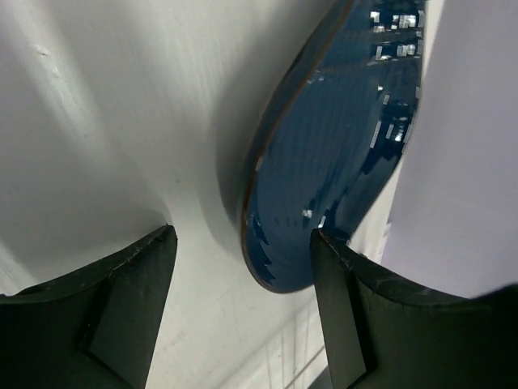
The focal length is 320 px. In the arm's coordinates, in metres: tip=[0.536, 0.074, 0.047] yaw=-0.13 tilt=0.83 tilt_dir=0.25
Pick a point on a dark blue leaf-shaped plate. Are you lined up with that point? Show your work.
Dark blue leaf-shaped plate: at (333, 133)
Spot straight below the gripper: (239, 232)
Gap right in the image ~ 0.077 m
Gap up in the image ~ 0.025 m
Image right, in the arm's axes = (cos(yaw), sin(yaw)) = (cos(-0.13), sin(-0.13)) = (0.992, -0.130)
Image up, in the arm's axes = (-sin(yaw), cos(yaw)) = (0.130, 0.992)
Move = gap right * image right + gap up * image up = 0.077 * (0.992, -0.130) + 0.025 * (0.130, 0.992) = (0.080, 0.015) m
Target = tip + move = (0.536, 0.074) + (0.080, 0.015) = (0.616, 0.089) m
Distance to move = sqrt(0.080**2 + 0.015**2) = 0.081 m
Lined up (within 0.02 m)? 0.081 >= 0.02, so no
